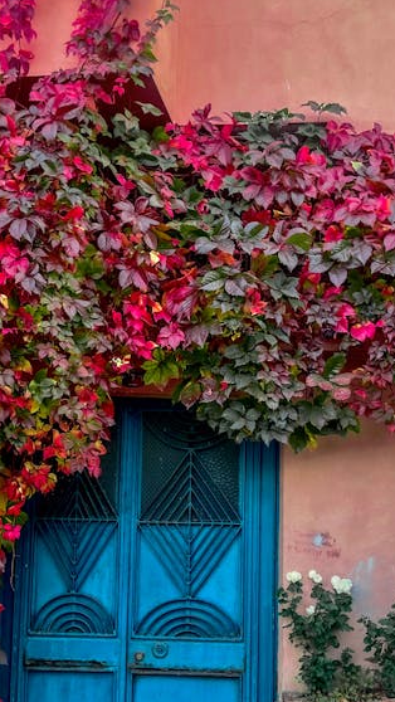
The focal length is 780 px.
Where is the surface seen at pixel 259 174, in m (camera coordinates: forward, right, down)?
(4.09, 0.31, -0.89)

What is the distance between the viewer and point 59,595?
4.37m

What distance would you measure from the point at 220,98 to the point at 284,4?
705 mm

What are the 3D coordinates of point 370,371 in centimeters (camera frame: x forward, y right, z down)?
(404, 89, 11)

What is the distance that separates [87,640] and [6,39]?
3.22 metres

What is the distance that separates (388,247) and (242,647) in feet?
7.51

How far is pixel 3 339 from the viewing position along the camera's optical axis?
364 cm

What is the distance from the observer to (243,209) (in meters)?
4.14

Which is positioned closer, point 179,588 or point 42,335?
point 42,335

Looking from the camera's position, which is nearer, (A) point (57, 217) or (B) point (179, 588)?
(A) point (57, 217)

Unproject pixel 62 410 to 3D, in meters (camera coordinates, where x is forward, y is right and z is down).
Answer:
(3.70, -0.64, 0.28)

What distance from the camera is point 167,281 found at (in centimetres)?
402

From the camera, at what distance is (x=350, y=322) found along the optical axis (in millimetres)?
4035

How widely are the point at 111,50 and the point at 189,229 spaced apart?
0.94 m

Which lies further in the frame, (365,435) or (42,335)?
(365,435)

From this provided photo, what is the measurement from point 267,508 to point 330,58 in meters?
2.70

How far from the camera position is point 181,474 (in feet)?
14.8

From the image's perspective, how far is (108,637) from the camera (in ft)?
14.1

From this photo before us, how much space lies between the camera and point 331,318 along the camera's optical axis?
157 inches

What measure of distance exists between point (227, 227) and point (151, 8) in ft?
3.87

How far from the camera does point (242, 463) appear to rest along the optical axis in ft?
14.7
